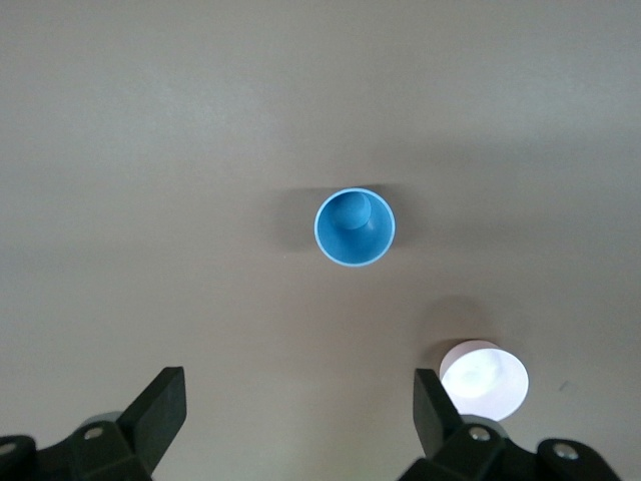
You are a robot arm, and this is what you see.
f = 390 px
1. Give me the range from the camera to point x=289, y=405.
around 22.9 inches
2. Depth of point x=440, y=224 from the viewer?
around 19.8 inches
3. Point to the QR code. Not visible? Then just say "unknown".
unknown
